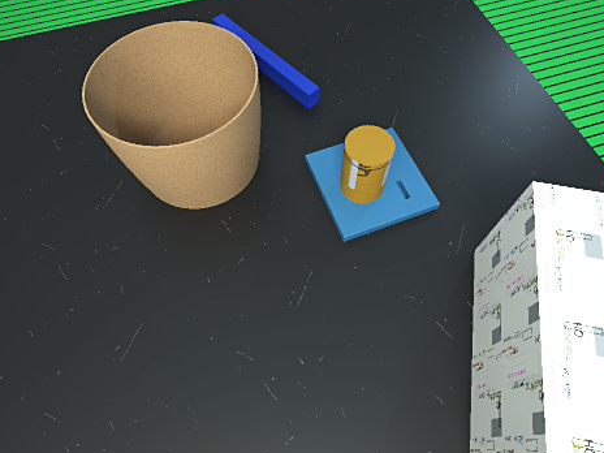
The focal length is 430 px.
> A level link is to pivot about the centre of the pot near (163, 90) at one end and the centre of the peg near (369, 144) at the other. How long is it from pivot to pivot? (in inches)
7
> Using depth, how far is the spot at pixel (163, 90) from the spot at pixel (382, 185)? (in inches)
10
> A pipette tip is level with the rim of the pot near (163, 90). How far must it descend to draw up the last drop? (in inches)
4
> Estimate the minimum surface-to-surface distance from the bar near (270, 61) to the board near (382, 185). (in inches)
3
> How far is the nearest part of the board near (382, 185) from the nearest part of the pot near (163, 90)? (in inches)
2
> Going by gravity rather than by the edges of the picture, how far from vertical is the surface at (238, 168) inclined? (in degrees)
7
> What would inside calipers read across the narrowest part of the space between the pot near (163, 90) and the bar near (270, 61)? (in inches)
3
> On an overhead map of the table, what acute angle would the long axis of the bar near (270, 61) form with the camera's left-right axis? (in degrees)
47
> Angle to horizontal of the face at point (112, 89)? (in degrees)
86
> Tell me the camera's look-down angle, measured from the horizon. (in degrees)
63
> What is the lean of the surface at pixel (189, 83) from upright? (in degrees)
7
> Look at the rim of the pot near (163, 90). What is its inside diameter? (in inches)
6
